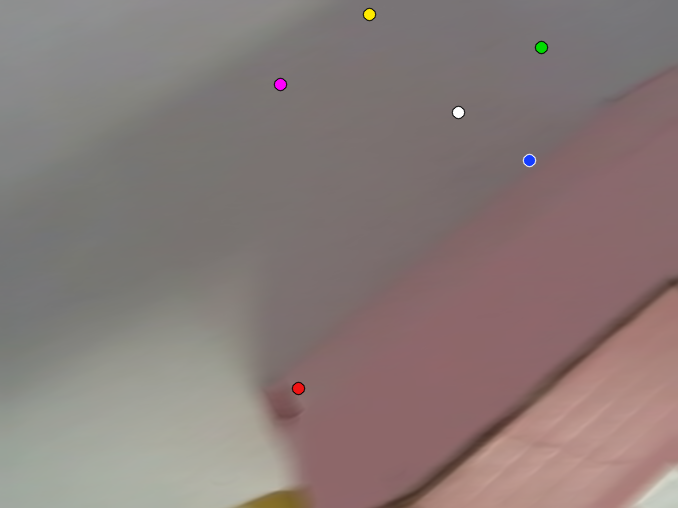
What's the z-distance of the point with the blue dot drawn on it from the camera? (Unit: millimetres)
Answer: 220 millimetres.
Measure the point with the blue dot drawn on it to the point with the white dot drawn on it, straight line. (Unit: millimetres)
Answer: 27 millimetres.
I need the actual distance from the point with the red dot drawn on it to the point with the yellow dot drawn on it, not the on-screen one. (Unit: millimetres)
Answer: 118 millimetres.
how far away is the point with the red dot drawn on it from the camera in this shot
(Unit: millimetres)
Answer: 194 millimetres.
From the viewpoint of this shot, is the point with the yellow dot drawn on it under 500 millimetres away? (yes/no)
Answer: Yes.
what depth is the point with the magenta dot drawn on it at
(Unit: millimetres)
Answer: 211 millimetres.
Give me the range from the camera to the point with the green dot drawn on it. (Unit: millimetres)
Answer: 223 millimetres.
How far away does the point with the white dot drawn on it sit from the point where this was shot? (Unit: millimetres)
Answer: 218 millimetres.
